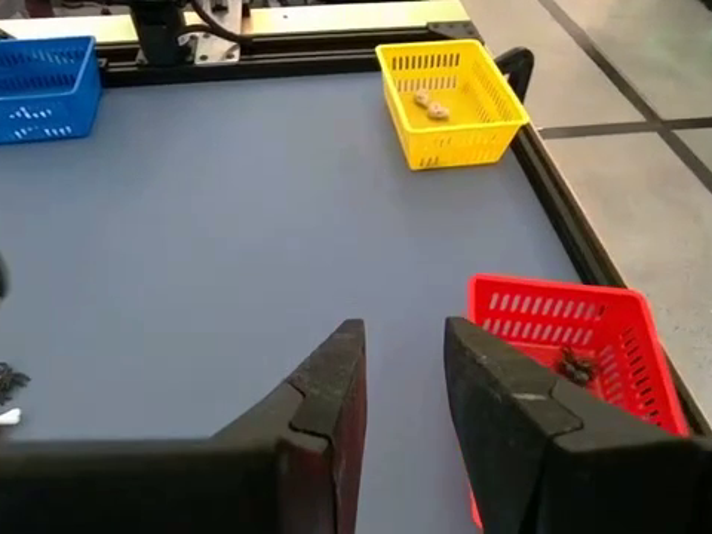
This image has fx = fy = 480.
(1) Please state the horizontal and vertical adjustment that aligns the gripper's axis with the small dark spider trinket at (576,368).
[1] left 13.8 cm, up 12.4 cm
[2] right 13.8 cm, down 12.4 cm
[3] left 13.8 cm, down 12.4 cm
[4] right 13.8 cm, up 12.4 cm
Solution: 2
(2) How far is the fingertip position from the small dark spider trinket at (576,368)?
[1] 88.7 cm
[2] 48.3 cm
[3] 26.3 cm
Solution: 3
